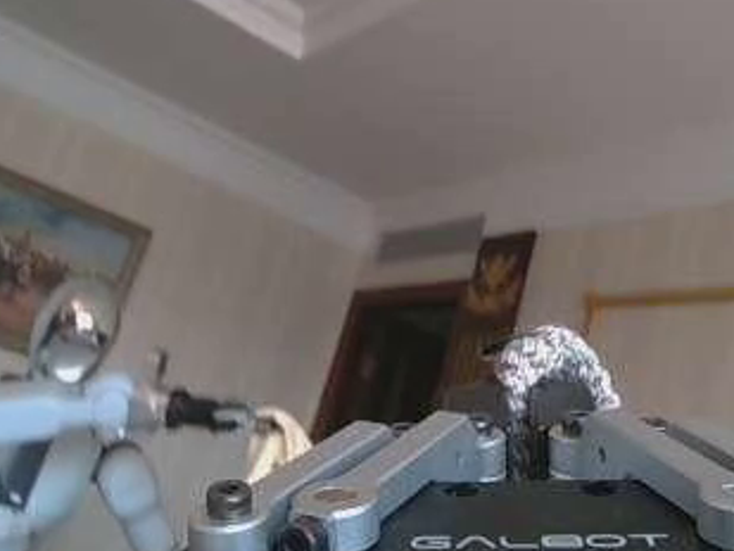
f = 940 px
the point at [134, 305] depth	152.1 in
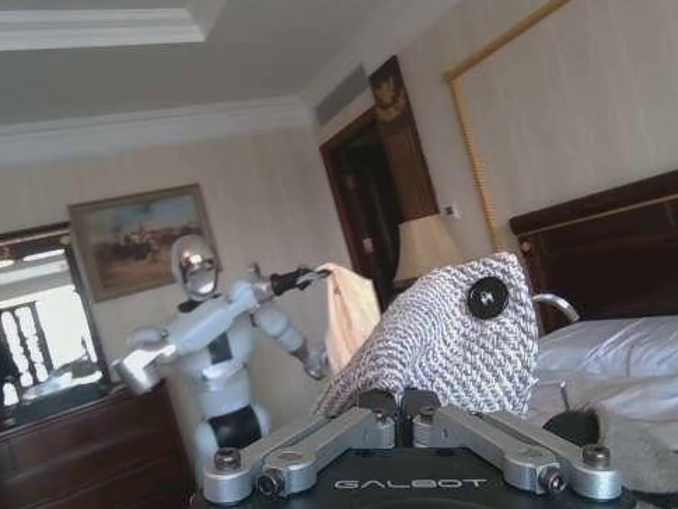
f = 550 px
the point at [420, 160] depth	125.1 in
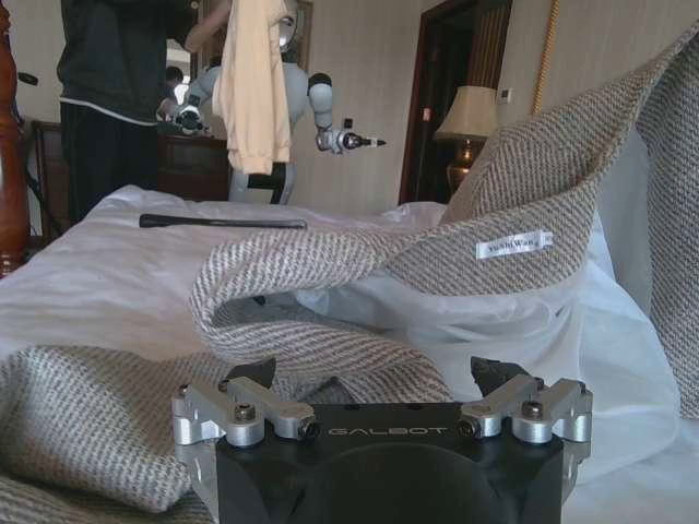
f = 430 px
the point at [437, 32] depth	142.8 in
